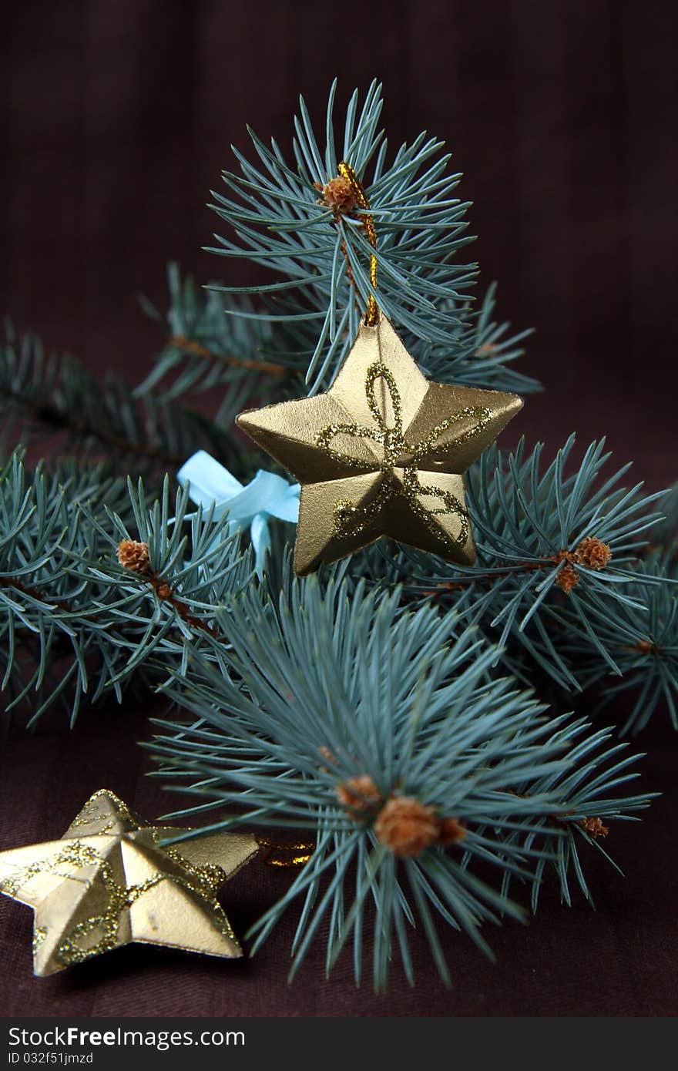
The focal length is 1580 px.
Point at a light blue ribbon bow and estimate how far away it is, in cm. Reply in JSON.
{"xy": [241, 499], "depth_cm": 38.2}
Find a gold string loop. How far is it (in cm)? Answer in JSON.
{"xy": [368, 233], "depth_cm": 35.3}
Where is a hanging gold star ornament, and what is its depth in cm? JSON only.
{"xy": [379, 447], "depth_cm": 35.1}
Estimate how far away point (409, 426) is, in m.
0.353
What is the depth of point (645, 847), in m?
0.386
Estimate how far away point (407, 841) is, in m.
0.275
